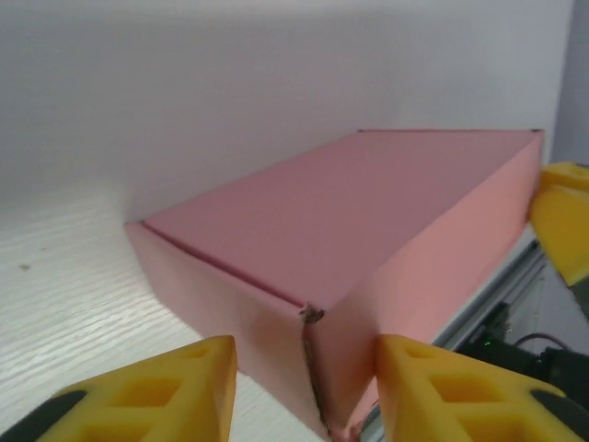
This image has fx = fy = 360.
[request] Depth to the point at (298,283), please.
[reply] ~8.3 centimeters
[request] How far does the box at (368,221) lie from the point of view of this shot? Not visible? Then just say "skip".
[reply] ~10.6 centimeters
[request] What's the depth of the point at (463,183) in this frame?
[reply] ~11.7 centimeters
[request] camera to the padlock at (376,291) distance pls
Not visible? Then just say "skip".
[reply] skip
